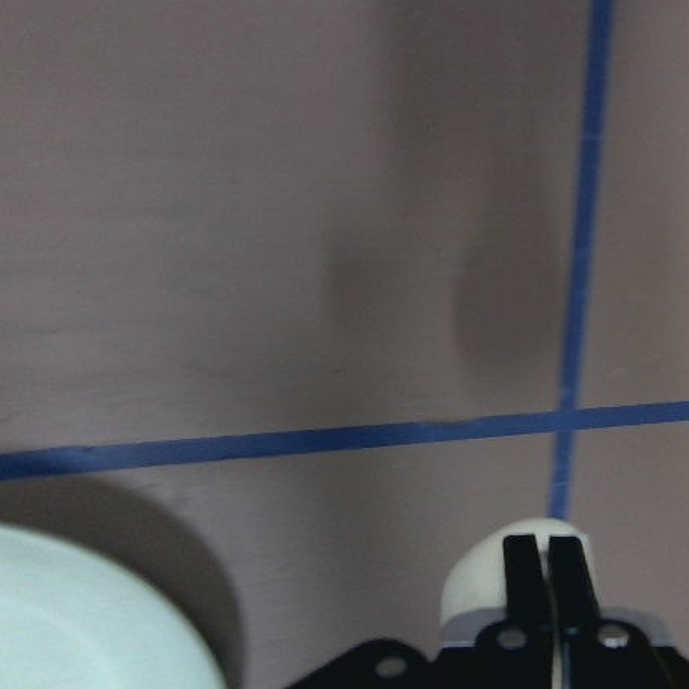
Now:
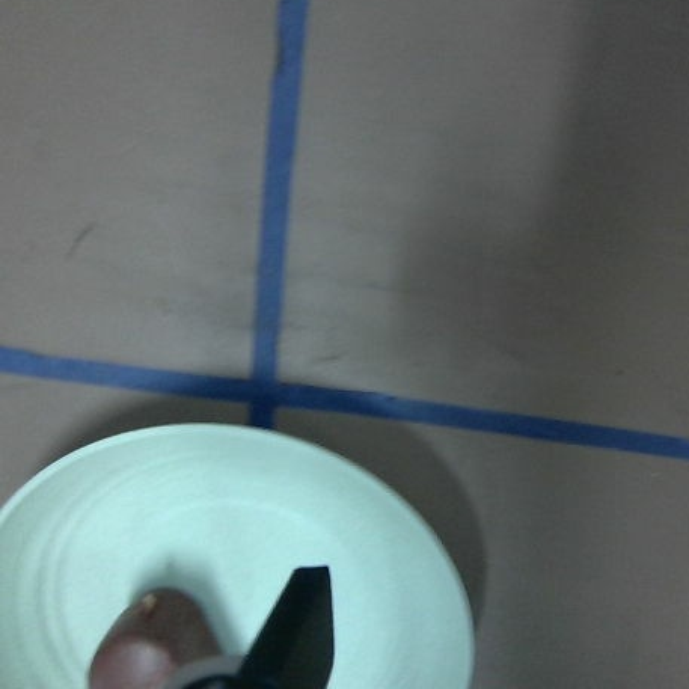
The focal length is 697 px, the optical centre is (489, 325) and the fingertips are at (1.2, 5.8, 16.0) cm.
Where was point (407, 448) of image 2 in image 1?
[118, 500]
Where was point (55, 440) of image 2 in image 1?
out of view
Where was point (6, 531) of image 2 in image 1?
out of view
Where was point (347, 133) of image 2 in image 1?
out of view
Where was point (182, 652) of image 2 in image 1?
out of view
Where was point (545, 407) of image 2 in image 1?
[265, 423]
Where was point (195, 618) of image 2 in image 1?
out of view
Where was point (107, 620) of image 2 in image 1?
out of view
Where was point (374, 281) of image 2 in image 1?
[37, 326]
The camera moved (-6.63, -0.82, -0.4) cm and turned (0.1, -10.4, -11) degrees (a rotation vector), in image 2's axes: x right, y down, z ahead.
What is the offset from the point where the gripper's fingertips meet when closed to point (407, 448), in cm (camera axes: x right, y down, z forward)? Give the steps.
Same point in image 1: (118, 500)
Lens distortion: small
With the camera's turn undone = (118, 500) rotated by (-0.1, 10.4, 11) degrees = (243, 431)
Disparity in x = 243 - 407 = -164 px
Pixels from centre = 243 - 489 = -246 px
Depth = (focal length × move right - pixels from centre × move ahead) / disparity = (697 × (-6.63) - (-246) × (-0.4)) / (-164) = (-4621.11 - 98.4) / (-164) = -4719.51 / (-164) = 28.8 cm
Right of the camera = (x - centre x) × depth / focal length = (407 - 489) × 28.8 / 697 = -3.4 cm
Down from the camera = (y - centre y) × depth / focal length = (448 - 325) × 28.8 / 697 = 5.1 cm
Offset = (right, down, depth) - fingertips = (-3.4, 5.1, 28.8) - (1.2, 5.8, 16.0) = (-4.6, -0.7, 12.8) cm
Between the fingers? no
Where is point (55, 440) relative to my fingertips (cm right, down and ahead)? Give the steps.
Same point in image 1: out of view, so can't triangulate
Estimated depth ≈ 27.8 cm
Right of the camera = (x - centre x) × depth / focal length = (55 - 489) × 27.8 / 697 = -17.3 cm
Down from the camera = (y - centre y) × depth / focal length = (440 - 325) × 27.8 / 697 = 4.6 cm
Offset = (right, down, depth) - fingertips = (-17.3, 4.6, 27.8) - (1.2, 5.8, 16.0) = (-18.5, -1.2, 11.8) cm
Between the fingers? no
